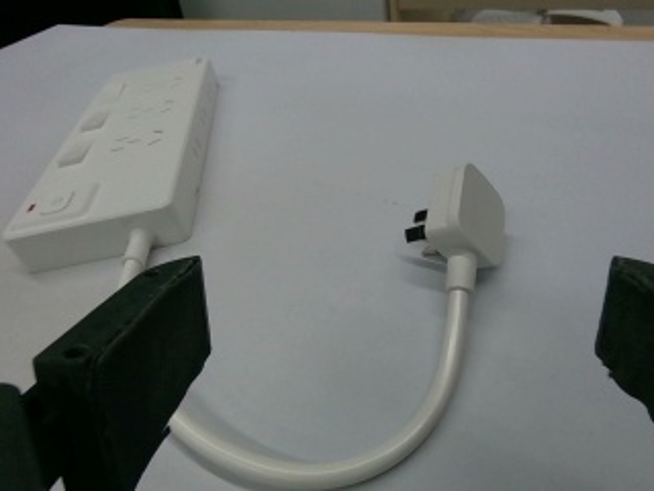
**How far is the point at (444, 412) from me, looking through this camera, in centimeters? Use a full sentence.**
The point at (444, 412) lies at roughly 14.6 cm from the camera.

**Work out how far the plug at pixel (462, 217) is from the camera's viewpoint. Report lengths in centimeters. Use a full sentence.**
The estimated depth of the plug at pixel (462, 217) from the camera is 16.8 cm.

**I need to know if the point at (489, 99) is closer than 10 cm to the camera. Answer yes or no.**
no

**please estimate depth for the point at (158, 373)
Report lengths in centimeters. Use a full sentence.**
The point at (158, 373) sits 7.5 cm from the camera.

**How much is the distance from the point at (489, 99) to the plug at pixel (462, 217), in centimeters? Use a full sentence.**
The point at (489, 99) and the plug at pixel (462, 217) are 16.8 cm apart.

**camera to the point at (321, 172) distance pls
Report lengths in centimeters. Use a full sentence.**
From the viewpoint of this photo, the point at (321, 172) is 26.6 cm away.

